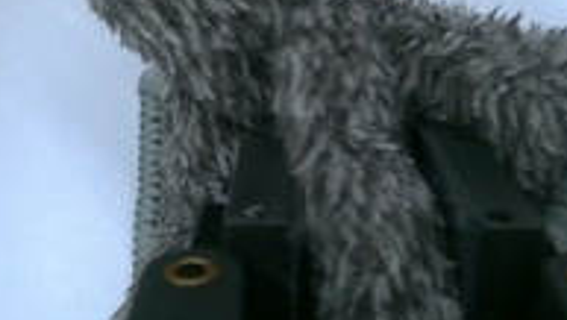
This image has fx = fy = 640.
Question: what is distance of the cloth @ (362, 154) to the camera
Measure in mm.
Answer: roughly 81 millimetres

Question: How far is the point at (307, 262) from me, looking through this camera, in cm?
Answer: roughly 7.7 centimetres

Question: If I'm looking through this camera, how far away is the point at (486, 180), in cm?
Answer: roughly 7.8 centimetres

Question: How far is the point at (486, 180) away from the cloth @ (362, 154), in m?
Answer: roughly 0.015 metres

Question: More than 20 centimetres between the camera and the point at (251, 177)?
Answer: no

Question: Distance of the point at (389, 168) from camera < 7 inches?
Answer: yes

